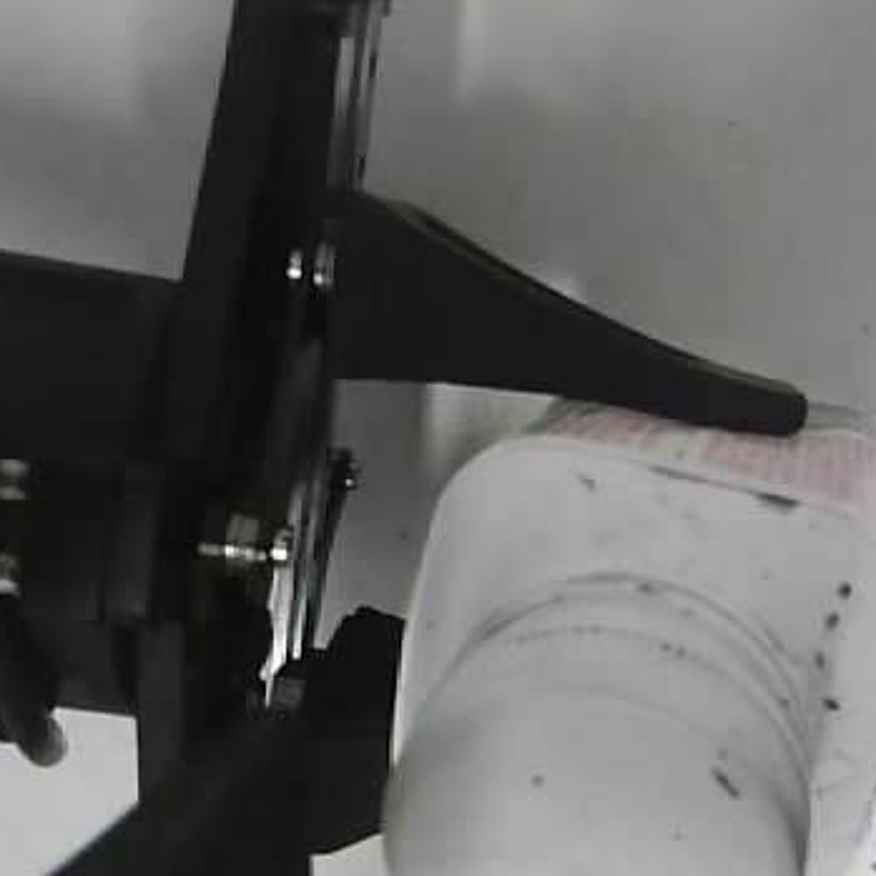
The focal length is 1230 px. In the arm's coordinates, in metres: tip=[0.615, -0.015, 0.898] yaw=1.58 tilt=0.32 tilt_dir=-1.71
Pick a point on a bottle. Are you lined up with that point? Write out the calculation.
Bottle: pixel (661, 623)
Going straight down, the gripper lands at: (601, 792)
Offset right in the image ≈ 0.005 m
Offset up in the image ≈ 0.019 m
Image right, in the arm's axes = (cos(yaw), sin(yaw)) = (cos(1.58), sin(1.58)) = (-0.009, 1.000)
Image up, in the arm's axes = (-sin(yaw), cos(yaw)) = (-1.000, -0.009)
Move = offset right × image right + offset up × image up = 0.005 × (-0.009, 1.000) + 0.019 × (-1.000, -0.009) = (-0.019, 0.005) m
New position = tip + move = (0.615, -0.015) + (-0.019, 0.005) = (0.596, -0.010) m
Length of the move = √((-0.019)² + 0.005²) = 0.01965 m
Lined up (within 0.02 m)? 0.01965 < 0.02, so yes
